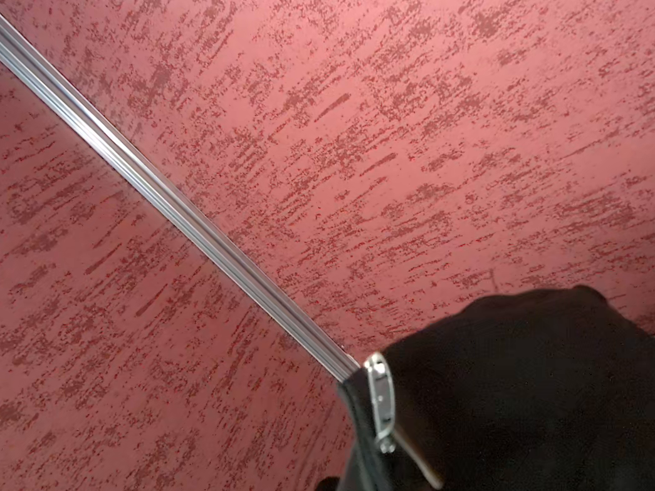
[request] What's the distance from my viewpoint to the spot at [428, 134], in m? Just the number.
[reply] 0.473
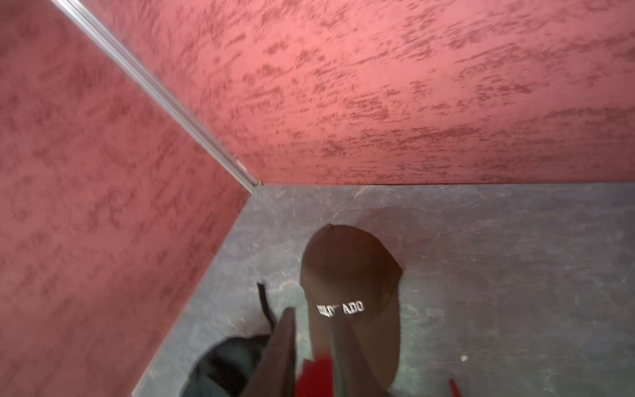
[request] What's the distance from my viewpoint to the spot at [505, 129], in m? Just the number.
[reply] 0.331
